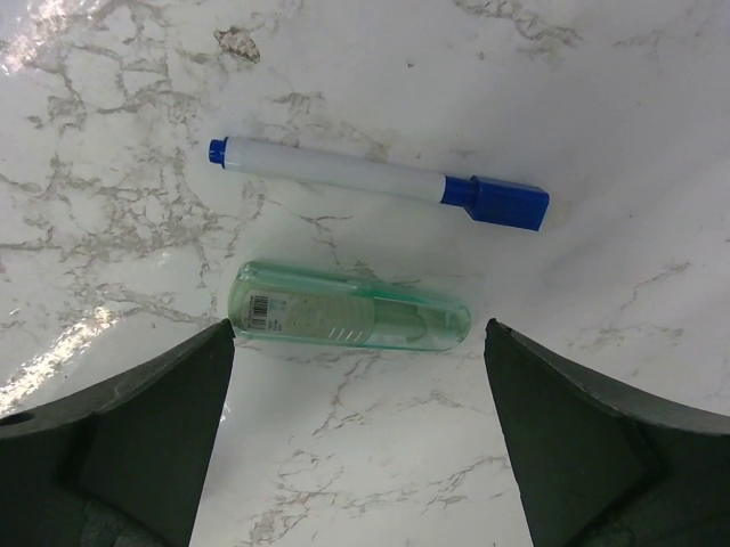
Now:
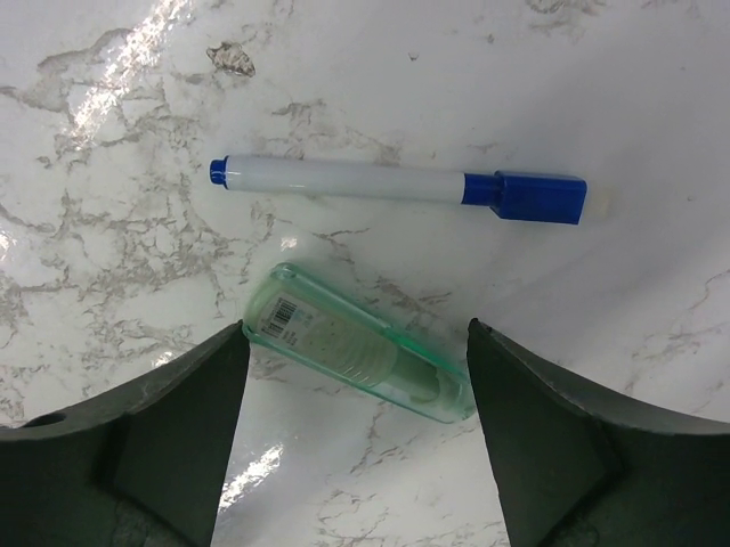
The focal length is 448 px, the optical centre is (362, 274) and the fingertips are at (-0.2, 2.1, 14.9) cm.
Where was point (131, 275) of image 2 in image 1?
[118, 240]
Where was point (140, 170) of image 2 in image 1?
[136, 140]
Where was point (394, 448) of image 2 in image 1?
[354, 414]
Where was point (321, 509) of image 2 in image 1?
[282, 467]
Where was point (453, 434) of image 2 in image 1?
[408, 405]
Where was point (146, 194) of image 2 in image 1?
[140, 164]
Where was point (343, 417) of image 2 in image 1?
[311, 385]
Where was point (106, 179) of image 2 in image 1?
[100, 146]
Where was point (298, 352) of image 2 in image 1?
[285, 334]
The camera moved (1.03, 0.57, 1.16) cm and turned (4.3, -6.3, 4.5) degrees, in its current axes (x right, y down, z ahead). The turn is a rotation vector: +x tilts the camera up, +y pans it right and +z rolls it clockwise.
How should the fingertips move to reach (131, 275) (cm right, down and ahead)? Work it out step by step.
Match in image 1: (118, 240)
Lens distortion: small
Corrected for the turn = (118, 240) rotated by (-4.3, 6.3, -4.5) degrees = (178, 291)
Disparity in x = 178 - 131 = 47 px
Pixels from centre = 178 - 362 = -184 px
Depth = (focal length * move right - pixels from centre * move ahead) / disparity = (448 * 1.03 - (-184) * 1.16) / 47 = (461.44 - (-213.44)) / 47 = 674.88 / 47 = 14.4 cm
Right of the camera = (x - centre x) * depth / focal length = (131 - 362) * 14.4 / 448 = -7.4 cm
Down from the camera = (y - centre y) * depth / focal length = (275 - 274) * 14.4 / 448 = 0.0 cm
From the fingertips = (right, down, depth) - fingertips = (-7.4, 0.0, 14.4) - (-0.2, 2.1, 14.9) = (-7.2, -2.1, -0.5) cm
Between the fingers? no
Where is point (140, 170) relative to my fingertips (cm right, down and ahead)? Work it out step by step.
Match in image 1: (136, 140)
Lens distortion: small
Corrected for the turn = (136, 140) rotated by (-4.3, 6.3, -4.5) degrees = (190, 196)
Disparity in x = 190 - 140 = 50 px
Pixels from centre = 190 - 362 = -172 px
Depth = (focal length * move right - pixels from centre * move ahead) / disparity = (448 * 1.03 - (-172) * 1.16) / 50 = (461.44 - (-199.52)) / 50 = 660.96 / 50 = 13.2 cm
Right of the camera = (x - centre x) * depth / focal length = (140 - 362) * 13.2 / 448 = -6.5 cm
Down from the camera = (y - centre y) * depth / focal length = (170 - 274) * 13.2 / 448 = -3.1 cm
From the fingertips = (right, down, depth) - fingertips = (-6.5, -3.1, 13.2) - (-0.2, 2.1, 14.9) = (-6.3, -5.2, -1.7) cm
Between the fingers? no
